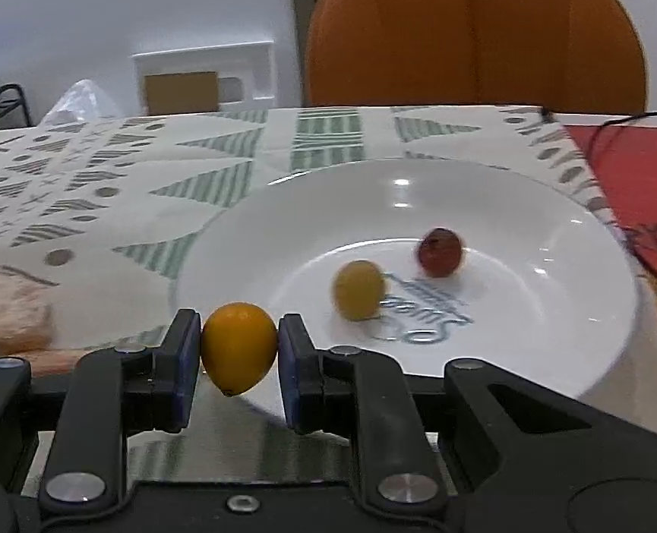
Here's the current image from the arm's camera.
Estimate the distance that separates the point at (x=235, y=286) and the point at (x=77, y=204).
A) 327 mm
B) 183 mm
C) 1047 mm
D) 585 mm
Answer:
B
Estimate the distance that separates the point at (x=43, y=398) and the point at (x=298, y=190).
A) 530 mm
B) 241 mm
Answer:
B
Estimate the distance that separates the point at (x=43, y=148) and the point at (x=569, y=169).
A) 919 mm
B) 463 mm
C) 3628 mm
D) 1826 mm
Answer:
B
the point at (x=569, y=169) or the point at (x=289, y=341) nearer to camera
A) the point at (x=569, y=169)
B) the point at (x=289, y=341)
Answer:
B
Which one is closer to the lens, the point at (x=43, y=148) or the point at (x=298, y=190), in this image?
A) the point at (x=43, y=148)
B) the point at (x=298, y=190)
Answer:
B
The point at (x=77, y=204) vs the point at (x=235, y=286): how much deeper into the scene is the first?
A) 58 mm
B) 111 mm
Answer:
B
